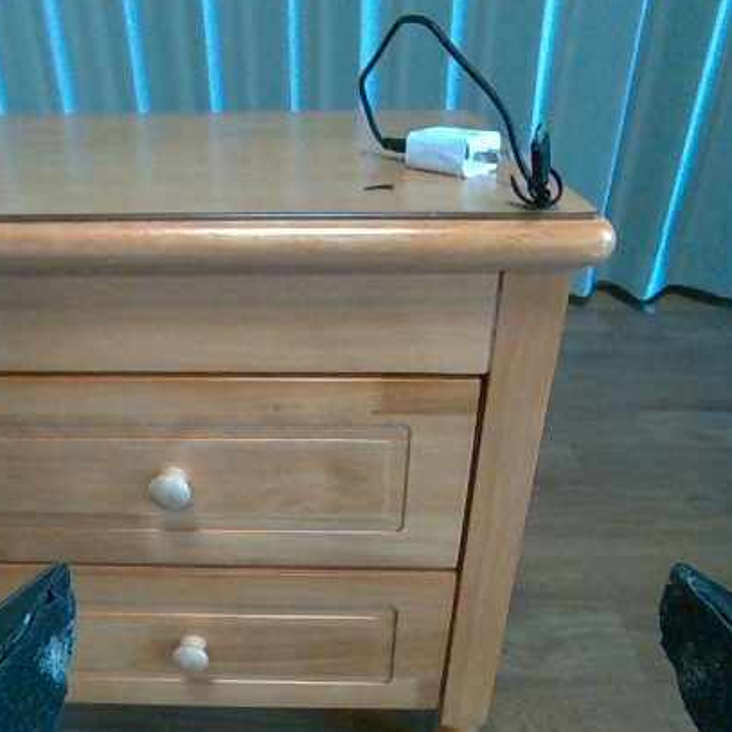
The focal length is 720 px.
Compared with the jaws, the round wooden knob seen at <169, 491> is off to the left.
The gap from the gripper tips to the drawer seen at <340, 473> is around 35cm.
Moving straight along its axis, the tool tip reaches the level of the round wooden knob seen at <169, 491> after 28cm.
